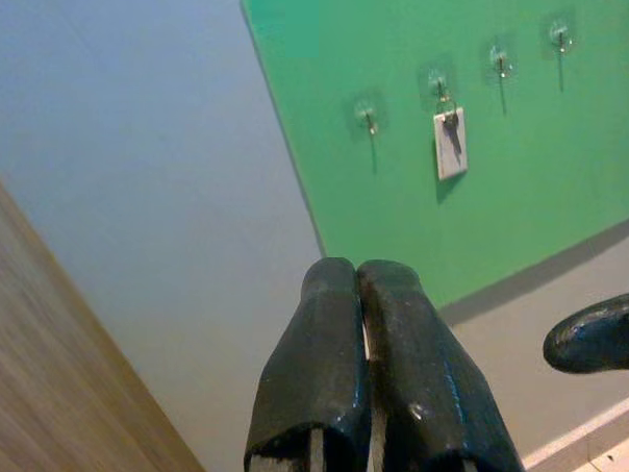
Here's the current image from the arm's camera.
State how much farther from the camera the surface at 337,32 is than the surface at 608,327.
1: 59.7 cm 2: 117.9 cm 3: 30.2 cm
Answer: 3: 30.2 cm
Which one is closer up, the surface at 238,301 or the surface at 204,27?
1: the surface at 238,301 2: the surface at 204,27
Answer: 2: the surface at 204,27
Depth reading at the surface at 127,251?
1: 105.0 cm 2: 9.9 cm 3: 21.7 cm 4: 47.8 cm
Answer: 4: 47.8 cm
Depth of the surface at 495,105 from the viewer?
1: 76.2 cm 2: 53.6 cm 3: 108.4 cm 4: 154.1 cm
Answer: 2: 53.6 cm
